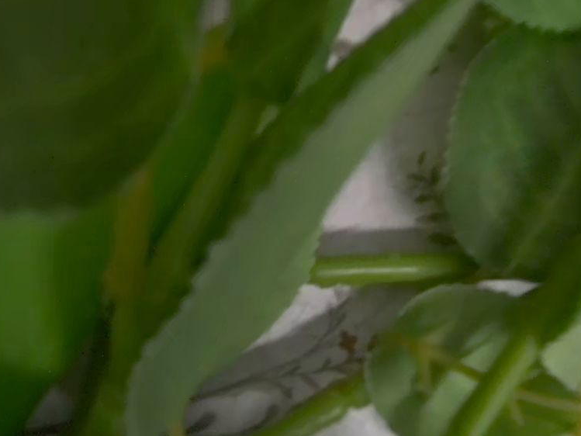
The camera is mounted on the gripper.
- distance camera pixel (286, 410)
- 3.9 inches
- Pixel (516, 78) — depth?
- 3.3 inches
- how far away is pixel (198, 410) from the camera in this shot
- 3.8 inches
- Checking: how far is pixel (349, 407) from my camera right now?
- 4.0 inches
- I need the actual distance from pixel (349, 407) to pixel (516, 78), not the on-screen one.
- 2.4 inches
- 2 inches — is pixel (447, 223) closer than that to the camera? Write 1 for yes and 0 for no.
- 0
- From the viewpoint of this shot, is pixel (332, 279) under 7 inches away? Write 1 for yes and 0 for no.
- 1
